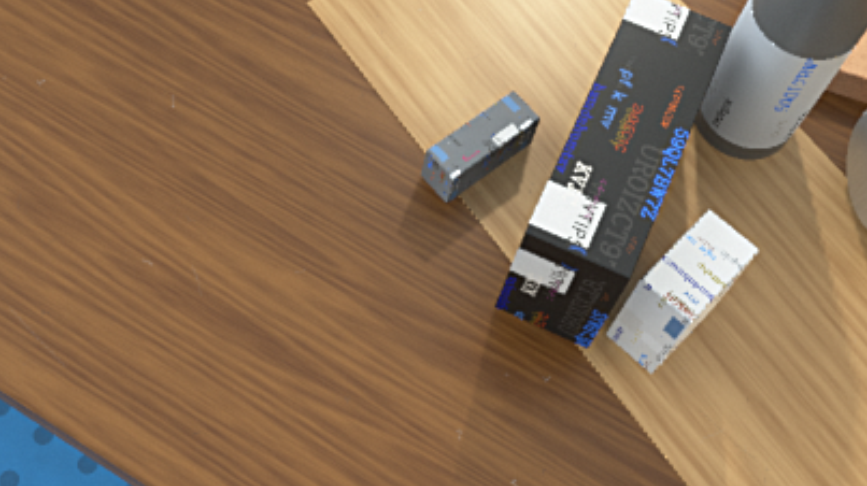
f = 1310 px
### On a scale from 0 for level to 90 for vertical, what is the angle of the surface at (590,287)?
90 degrees

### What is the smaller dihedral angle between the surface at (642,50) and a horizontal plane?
0 degrees

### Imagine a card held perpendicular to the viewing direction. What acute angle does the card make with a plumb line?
64 degrees

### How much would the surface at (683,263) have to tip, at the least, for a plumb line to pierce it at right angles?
0 degrees

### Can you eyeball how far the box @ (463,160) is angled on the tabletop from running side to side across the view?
40 degrees

